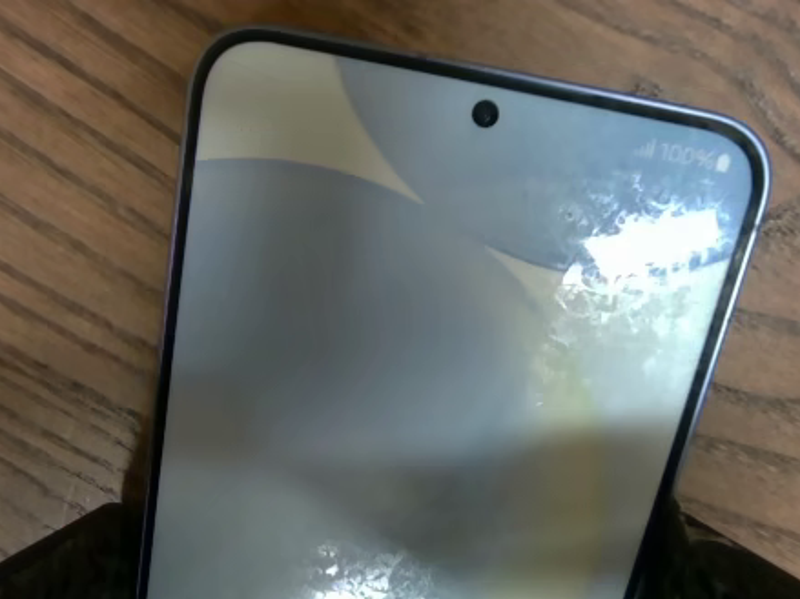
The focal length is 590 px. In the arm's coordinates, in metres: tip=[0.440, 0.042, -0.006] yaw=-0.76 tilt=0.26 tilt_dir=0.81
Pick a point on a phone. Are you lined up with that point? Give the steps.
Phone: at (463, 228)
Where the gripper would land: (392, 537)
Error right in the image ≈ 0.010 m
Error up in the image ≈ 0.049 m
Image right, in the arm's axes = (cos(yaw), sin(yaw)) = (cos(-0.76), sin(-0.76)) = (0.725, -0.689)
Image up, in the arm's axes = (-sin(yaw), cos(yaw)) = (0.689, 0.725)
Move = error right × image right + error up × image up = 0.010 × (0.725, -0.689) + 0.049 × (0.689, 0.725) = (0.041, 0.029) m
New position = tip + move = (0.440, 0.042) + (0.041, 0.029) = (0.481, 0.071) m
Distance to move = √(0.041² + 0.029²) = 0.050 m
Lined up (within 0.02 m)? 0.050 ≥ 0.02, so no
